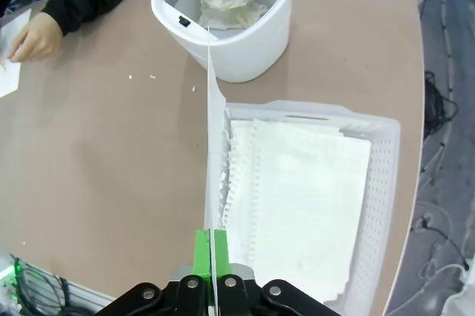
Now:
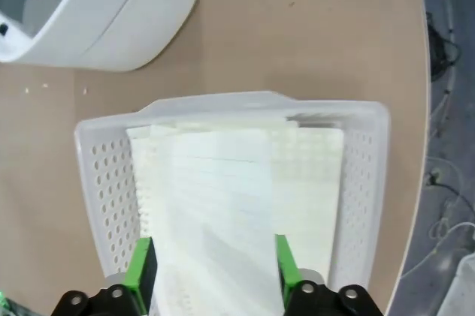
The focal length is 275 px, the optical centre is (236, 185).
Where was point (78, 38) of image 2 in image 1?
[244, 50]
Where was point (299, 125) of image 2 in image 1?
[344, 136]
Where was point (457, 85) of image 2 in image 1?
[451, 139]
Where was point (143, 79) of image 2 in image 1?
[244, 90]
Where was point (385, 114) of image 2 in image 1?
[398, 126]
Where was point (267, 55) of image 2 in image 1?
[328, 90]
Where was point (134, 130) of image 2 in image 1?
[237, 122]
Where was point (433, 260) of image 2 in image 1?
[420, 299]
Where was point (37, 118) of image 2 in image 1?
[140, 101]
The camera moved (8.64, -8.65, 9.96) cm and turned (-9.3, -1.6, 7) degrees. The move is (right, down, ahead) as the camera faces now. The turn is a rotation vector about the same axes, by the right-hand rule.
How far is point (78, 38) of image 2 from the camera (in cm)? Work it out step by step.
In image 1: (244, 50)
Lens distortion: too large to triangulate
Depth ≈ 12.3 cm
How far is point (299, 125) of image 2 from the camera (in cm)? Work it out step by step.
In image 1: (344, 136)
Lens distortion: too large to triangulate
Depth ≈ 21.9 cm
